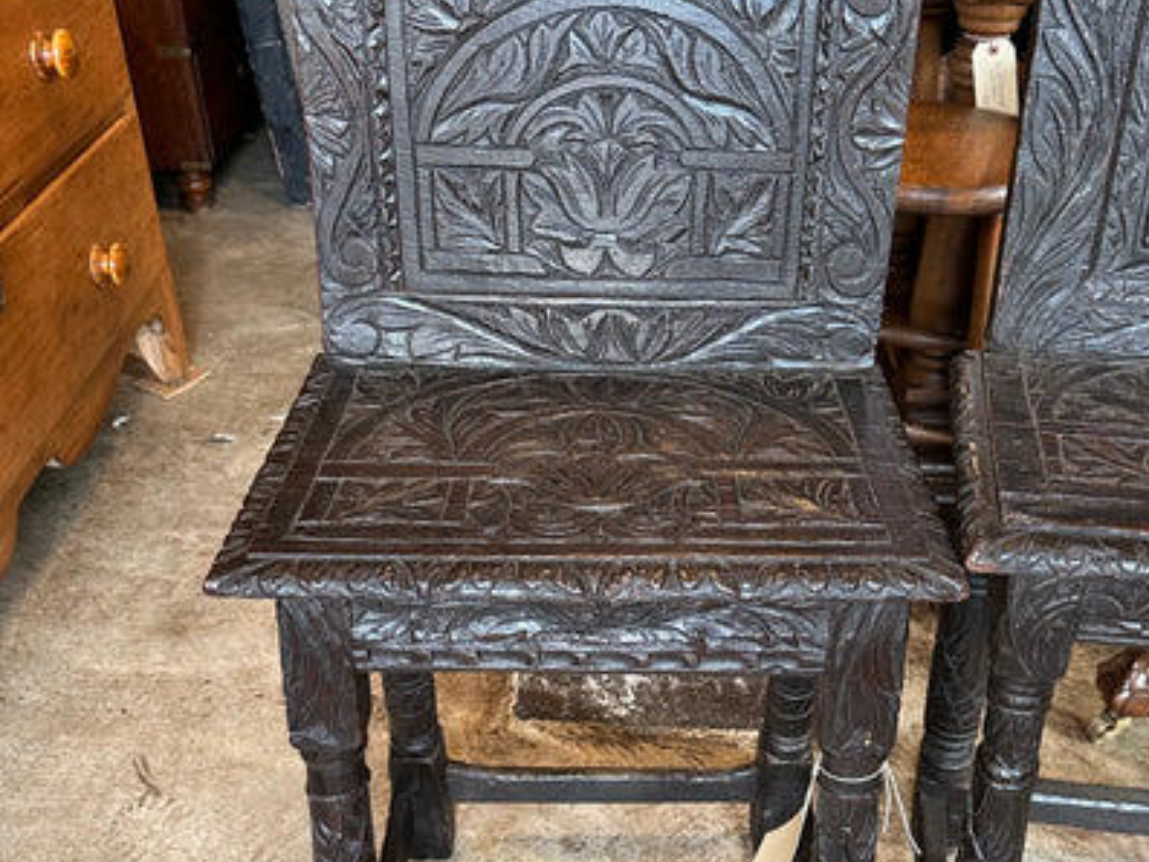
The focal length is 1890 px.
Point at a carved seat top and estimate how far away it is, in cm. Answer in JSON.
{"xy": [586, 493], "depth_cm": 114.1}
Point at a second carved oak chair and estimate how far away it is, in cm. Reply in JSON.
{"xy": [594, 334], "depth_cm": 130.1}
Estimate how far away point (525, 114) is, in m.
1.254
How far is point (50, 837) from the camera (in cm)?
156.6
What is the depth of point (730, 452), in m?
1.190
